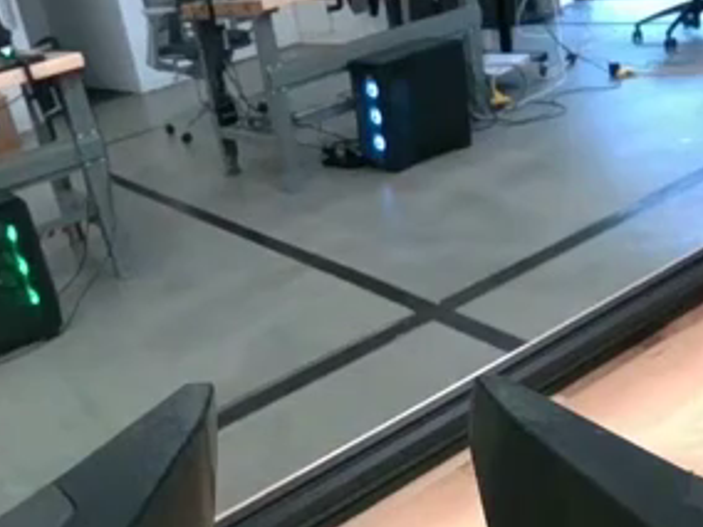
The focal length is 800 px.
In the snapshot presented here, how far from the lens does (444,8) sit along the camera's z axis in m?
3.95

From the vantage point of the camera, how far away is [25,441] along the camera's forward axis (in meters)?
2.08

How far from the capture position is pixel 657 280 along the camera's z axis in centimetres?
48.3

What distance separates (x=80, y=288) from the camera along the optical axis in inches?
118.20

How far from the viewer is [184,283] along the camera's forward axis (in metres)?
2.90

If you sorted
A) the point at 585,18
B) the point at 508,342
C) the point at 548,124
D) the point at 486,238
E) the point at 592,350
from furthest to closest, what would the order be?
1. the point at 585,18
2. the point at 548,124
3. the point at 486,238
4. the point at 508,342
5. the point at 592,350

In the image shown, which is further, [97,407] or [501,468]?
[97,407]

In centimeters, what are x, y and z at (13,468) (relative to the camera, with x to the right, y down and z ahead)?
(-86.4, 52.6, 195.9)

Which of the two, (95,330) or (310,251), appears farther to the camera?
(310,251)

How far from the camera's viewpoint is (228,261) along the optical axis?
302.8 centimetres

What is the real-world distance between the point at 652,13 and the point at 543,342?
5.23 metres

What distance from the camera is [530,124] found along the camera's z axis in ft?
13.09

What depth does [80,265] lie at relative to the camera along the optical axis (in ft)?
10.46

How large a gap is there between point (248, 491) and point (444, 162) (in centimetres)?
225.4

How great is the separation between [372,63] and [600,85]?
1568 mm

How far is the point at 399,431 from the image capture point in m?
0.39

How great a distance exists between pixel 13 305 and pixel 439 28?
2.26 meters

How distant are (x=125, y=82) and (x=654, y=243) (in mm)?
4466

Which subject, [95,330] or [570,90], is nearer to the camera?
[95,330]

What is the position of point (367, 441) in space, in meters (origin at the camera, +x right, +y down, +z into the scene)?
(0.007, 0.085, 0.383)

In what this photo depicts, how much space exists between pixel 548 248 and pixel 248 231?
3.988ft

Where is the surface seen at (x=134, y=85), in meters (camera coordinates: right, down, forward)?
(-1.637, -1.341, 5.920)

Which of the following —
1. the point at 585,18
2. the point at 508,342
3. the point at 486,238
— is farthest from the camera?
the point at 585,18
